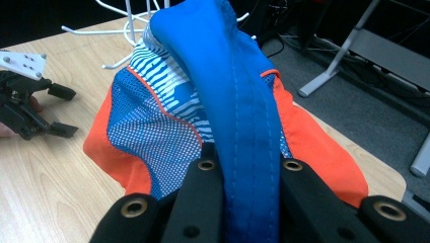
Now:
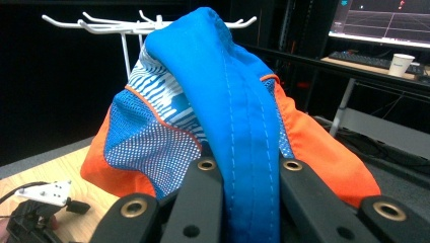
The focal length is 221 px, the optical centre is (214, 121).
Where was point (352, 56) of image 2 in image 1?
out of view
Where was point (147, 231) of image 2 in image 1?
on the gripper
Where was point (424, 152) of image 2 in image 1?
[428, 83]
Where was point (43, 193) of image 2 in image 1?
[8, 60]
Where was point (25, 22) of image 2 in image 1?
out of view
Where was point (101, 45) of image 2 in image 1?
out of view
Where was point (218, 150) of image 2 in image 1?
moved
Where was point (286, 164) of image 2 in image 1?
on the gripper
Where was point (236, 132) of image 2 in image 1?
moved
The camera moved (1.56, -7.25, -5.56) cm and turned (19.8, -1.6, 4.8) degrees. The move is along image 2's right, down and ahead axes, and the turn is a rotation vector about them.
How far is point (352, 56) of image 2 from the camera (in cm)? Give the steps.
Same point in image 1: out of view, so can't triangulate
Estimated depth ≈ 131.9 cm
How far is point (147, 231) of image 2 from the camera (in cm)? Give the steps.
Same point in image 1: it moves with the camera, so can't triangulate
Estimated depth ≈ 5.2 cm
